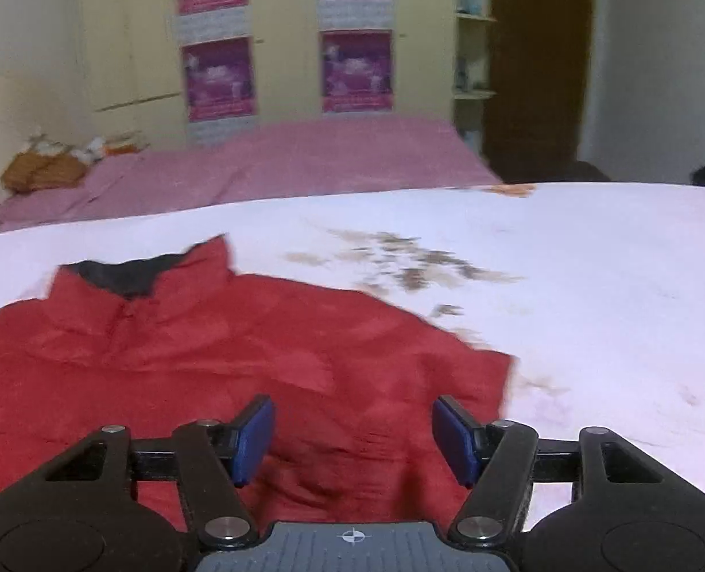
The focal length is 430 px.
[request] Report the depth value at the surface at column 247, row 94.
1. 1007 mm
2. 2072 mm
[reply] 2.
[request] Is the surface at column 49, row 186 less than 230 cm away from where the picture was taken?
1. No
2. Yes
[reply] 2.
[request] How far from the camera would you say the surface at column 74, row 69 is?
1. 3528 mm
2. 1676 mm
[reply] 2.
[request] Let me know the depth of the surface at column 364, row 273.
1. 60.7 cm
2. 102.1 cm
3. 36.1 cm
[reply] 3.
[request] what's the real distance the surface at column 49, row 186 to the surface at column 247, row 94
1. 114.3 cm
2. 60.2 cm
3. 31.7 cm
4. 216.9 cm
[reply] 1.
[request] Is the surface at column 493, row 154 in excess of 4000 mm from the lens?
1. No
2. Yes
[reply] 1.
